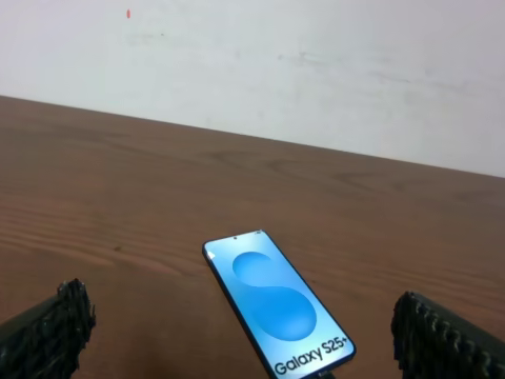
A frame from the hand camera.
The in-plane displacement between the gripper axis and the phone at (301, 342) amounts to 5 cm right and 15 cm down.
